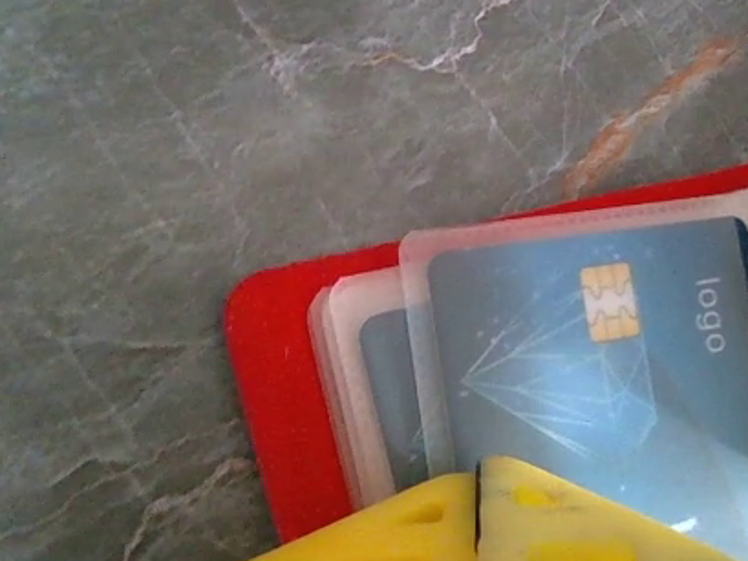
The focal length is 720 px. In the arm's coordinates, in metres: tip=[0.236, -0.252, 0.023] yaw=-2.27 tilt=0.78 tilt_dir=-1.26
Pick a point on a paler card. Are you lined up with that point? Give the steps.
Paler card: at (384, 384)
Where the gripper would land, going straight down: (448, 487)
Offset right in the picture ~ -0.013 m
Offset up in the picture ~ 0.015 m
Picture right, in the arm's axes = (cos(yaw), sin(yaw)) = (cos(-2.27), sin(-2.27)) = (-0.644, -0.765)
Picture up, in the arm's axes = (-sin(yaw), cos(yaw)) = (0.765, -0.644)
Move = offset right * picture right + offset up * picture up = -0.013 * (-0.644, -0.765) + 0.015 * (0.765, -0.644) = (0.020, 0.000) m
New position = tip + move = (0.236, -0.252) + (0.020, 0.000) = (0.256, -0.252) m
Length of the move = sqrt(0.020**2 + 0.000**2) = 0.02000 m
Lined up (within 0.02 m)? 0.02000 >= 0.02, so no
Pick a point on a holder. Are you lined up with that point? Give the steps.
Holder: at (280, 379)
Where the gripper would land, going straight down: (448, 487)
Offset right in the picture ~ -0.026 m
Offset up in the picture ~ 0.015 m
Picture right, in the arm's axes = (cos(yaw), sin(yaw)) = (cos(-2.27), sin(-2.27)) = (-0.644, -0.765)
Picture up, in the arm's axes = (-sin(yaw), cos(yaw)) = (0.765, -0.644)
Move = offset right * picture right + offset up * picture up = -0.026 * (-0.644, -0.765) + 0.015 * (0.765, -0.644) = (0.028, 0.010) m
New position = tip + move = (0.236, -0.252) + (0.028, 0.010) = (0.264, -0.242) m
Length of the move = sqrt(0.028**2 + 0.010**2) = 0.030 m
Lined up (within 0.02 m)? 0.030 >= 0.02, so no
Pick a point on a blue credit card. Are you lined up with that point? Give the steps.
Blue credit card: at (609, 362)
Where the gripper would land, going straight down: (448, 487)
Offset right in the picture ~ 0.019 m
Offset up in the picture ~ 0.017 m
Picture right, in the arm's axes = (cos(yaw), sin(yaw)) = (cos(-2.27), sin(-2.27)) = (-0.644, -0.765)
Picture up, in the arm's axes = (-sin(yaw), cos(yaw)) = (0.765, -0.644)
Move = offset right * picture right + offset up * picture up = 0.019 * (-0.644, -0.765) + 0.017 * (0.765, -0.644) = (0.001, -0.025) m
New position = tip + move = (0.236, -0.252) + (0.001, -0.025) = (0.237, -0.277) m
Length of the move = sqrt(0.001**2 + (-0.025)**2) = 0.025 m
Lined up (within 0.02 m)? 0.025 >= 0.02, so no
